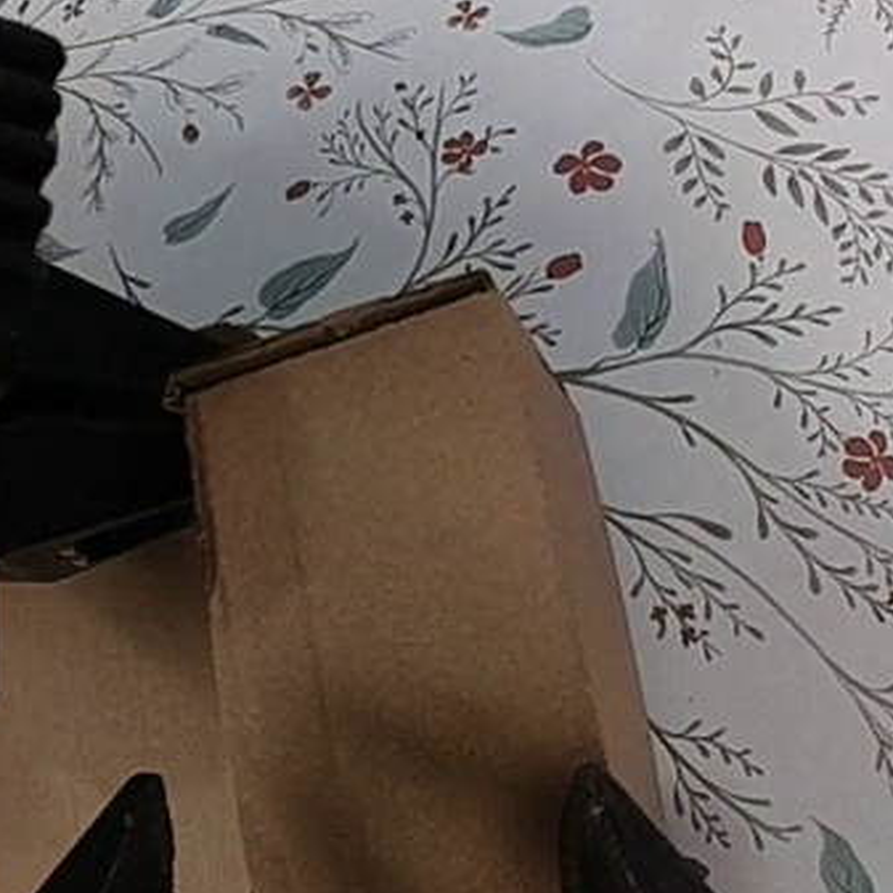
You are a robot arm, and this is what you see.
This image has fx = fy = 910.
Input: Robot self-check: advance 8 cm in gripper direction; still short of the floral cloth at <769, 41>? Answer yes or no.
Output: yes
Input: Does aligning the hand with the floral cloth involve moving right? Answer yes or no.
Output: yes
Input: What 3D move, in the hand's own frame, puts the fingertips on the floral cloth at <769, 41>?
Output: 11.7 cm to the right / 7.0 cm up / 17.8 cm forward
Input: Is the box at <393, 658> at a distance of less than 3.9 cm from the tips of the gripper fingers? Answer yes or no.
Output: yes
